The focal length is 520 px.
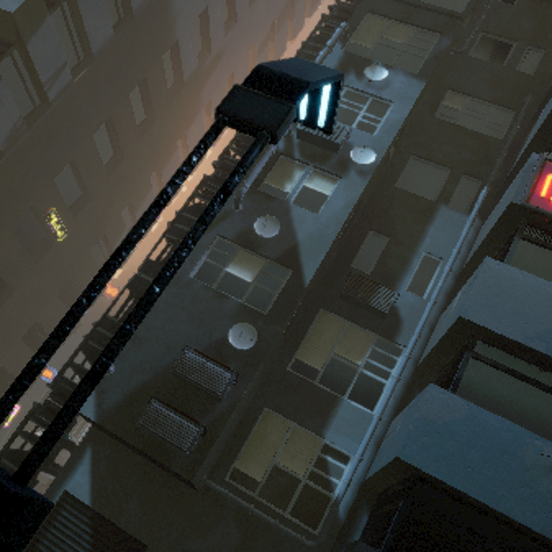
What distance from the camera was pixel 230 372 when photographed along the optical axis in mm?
10676

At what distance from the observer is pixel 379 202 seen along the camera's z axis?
15.4 metres

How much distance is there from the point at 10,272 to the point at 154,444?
16.1 meters

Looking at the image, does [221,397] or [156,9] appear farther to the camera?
[156,9]

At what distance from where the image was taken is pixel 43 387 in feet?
127

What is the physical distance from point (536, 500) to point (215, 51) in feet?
98.1

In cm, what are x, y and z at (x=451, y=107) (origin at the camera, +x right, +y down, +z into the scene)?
(521, -509, 1746)

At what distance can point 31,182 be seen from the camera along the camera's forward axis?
21651 millimetres

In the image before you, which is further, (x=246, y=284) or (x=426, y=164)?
(x=426, y=164)

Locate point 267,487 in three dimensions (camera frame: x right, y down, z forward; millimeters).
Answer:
(-239, 4768, 11467)

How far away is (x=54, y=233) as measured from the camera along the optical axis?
24.4m

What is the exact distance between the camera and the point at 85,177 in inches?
988

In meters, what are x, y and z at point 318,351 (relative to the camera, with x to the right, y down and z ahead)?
(0.97, 1.92, 13.12)

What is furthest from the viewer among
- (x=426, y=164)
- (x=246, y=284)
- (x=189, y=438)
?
(x=426, y=164)

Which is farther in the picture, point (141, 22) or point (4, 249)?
point (141, 22)

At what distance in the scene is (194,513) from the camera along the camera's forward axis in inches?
431

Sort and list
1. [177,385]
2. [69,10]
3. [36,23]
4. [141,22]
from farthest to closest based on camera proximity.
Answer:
[141,22]
[69,10]
[36,23]
[177,385]

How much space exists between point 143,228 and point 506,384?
348 inches

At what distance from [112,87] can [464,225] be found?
56.7 ft

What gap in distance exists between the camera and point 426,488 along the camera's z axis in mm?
9044

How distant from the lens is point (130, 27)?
23800mm

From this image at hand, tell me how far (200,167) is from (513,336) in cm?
4319

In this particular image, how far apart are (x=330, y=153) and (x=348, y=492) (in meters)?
8.38
